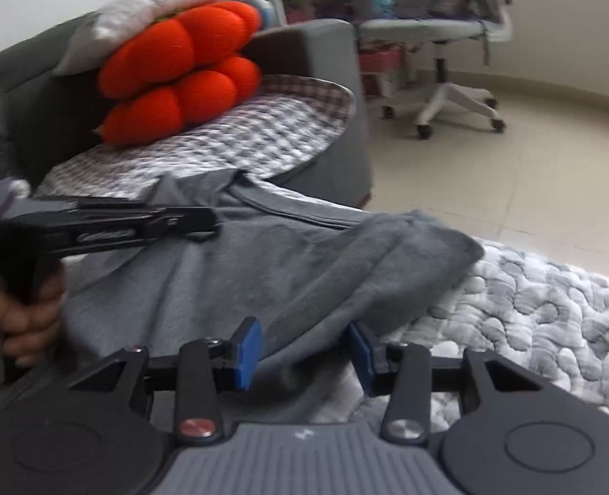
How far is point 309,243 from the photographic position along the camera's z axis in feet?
0.786

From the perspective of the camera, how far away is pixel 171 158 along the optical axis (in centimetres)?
51.1

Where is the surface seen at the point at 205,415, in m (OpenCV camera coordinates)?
(-0.018, 0.031, 0.059)

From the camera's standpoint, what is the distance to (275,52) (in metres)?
0.697

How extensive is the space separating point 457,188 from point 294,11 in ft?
3.756

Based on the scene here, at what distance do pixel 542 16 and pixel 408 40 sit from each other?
0.995 metres

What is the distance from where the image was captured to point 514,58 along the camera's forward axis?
1.517m

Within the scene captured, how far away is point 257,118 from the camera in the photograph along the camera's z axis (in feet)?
2.038

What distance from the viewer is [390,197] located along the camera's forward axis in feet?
3.383

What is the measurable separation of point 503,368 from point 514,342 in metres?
0.098

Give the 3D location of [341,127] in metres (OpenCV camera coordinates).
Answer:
(0.071, -0.229, 0.647)

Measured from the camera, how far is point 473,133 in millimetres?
1275

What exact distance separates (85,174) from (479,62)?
201.4 cm

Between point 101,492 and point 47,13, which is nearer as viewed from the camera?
point 101,492

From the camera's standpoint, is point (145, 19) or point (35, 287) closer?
point (35, 287)

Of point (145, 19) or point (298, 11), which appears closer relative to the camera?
point (145, 19)

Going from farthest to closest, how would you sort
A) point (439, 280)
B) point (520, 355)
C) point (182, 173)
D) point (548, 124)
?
1. point (548, 124)
2. point (182, 173)
3. point (439, 280)
4. point (520, 355)

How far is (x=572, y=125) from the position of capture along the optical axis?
3.963ft

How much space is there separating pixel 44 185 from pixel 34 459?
0.765 m

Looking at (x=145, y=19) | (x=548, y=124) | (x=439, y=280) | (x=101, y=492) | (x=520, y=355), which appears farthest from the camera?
(x=548, y=124)

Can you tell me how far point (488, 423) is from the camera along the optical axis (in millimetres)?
53

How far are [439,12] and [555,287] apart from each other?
1.351 metres

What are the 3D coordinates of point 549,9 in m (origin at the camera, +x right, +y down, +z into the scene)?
(1.296, -1.242, 1.201)
